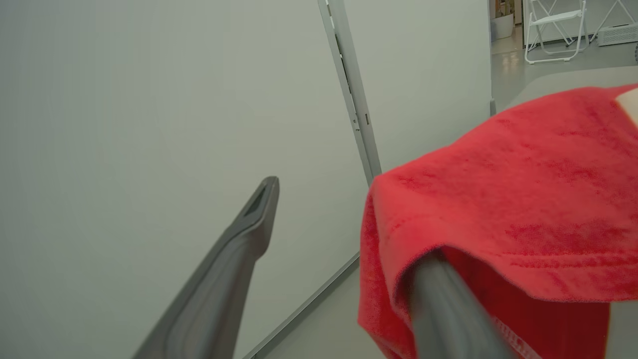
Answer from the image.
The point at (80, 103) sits 35 centimeters from the camera.
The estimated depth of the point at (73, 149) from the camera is 36 centimeters.
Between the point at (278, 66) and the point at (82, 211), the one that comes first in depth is the point at (82, 211).
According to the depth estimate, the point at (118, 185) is 40 centimeters from the camera.
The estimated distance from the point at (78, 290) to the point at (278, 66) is 56 centimeters.
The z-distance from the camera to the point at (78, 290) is 38 centimeters.
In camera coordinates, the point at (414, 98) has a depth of 84 centimeters.
